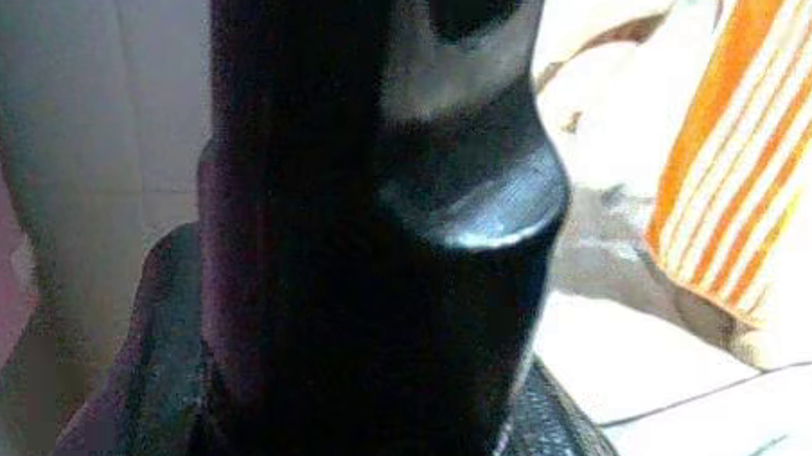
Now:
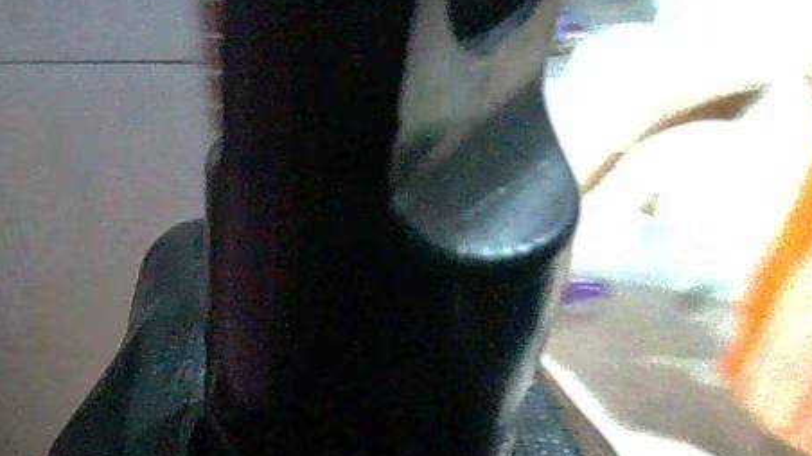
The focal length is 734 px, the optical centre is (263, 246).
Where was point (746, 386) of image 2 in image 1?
[659, 252]
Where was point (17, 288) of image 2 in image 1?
[147, 128]
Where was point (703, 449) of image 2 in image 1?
[625, 306]
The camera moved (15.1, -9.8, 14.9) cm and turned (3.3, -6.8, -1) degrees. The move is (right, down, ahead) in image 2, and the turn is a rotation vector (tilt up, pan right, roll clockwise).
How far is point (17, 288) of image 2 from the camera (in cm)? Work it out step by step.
Match in image 1: (147, 128)
Lens distortion: small
Without the rotation = (147, 128) rotated by (-3.3, 6.8, 1) degrees = (237, 171)
Shift in x = 237 − 17 = 220 px
Pixels from centre = 237 − 263 = -26 px
Depth = (focal length × move right − pixels from centre × move ahead) ÷ shift = (734 × 15.1 − (-26) × 14.9) ÷ 220 = (11083.4 − (-387.4)) ÷ 220 = 11470.8 ÷ 220 = 52.1 cm
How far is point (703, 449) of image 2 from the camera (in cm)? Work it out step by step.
Match in image 1: (625, 306)
Lens distortion: small
Without the rotation = (625, 306) rotated by (-3.3, 6.8, 1) degrees = (742, 362)
Shift in y = 362 − 449 = -87 px
Pixels from centre = 362 − 246 = 116 px
Depth = (focal length × move down − pixels from centre × move ahead) ÷ shift = (734 × (-9.8) − 116 × 14.9) ÷ (-87) = (-7193.2 − 1728.4) ÷ (-87) = -8921.6 ÷ (-87) = 102.5 cm
